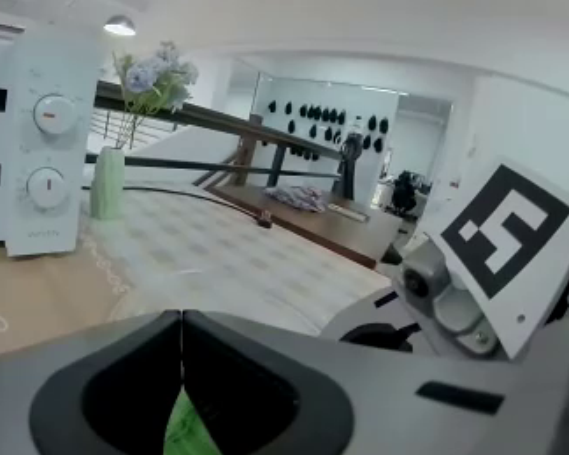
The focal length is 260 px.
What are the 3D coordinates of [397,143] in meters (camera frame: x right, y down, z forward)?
(2.052, -1.396, 4.760)

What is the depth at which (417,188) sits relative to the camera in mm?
4937

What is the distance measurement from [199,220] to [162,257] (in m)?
0.201

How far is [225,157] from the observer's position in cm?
340.8

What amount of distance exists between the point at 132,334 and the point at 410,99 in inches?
211.97

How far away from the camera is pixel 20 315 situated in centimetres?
15.4

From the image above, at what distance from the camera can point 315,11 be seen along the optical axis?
2.819 metres

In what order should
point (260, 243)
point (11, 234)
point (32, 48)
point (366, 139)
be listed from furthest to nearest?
point (366, 139) > point (260, 243) > point (11, 234) > point (32, 48)

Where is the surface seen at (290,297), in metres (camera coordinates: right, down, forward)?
(0.011, 0.096, 0.381)

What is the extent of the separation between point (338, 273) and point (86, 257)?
42.8cm

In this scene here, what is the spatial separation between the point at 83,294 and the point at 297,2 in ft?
13.001

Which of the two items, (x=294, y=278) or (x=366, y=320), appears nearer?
(x=366, y=320)

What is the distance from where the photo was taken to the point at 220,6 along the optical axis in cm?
322.8

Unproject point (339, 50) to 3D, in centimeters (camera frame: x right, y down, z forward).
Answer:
(77.5, -198.4, 283.8)

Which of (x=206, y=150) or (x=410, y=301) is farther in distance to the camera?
(x=206, y=150)

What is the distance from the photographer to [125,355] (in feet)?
0.217

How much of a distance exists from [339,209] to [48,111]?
1196 millimetres

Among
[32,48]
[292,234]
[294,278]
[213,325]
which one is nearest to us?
[213,325]

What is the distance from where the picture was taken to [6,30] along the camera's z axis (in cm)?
11.0

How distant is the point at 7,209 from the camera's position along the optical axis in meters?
0.165

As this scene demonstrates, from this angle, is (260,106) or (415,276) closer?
(415,276)

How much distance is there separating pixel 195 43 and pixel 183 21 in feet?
1.849

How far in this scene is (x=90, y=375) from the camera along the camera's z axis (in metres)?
0.053
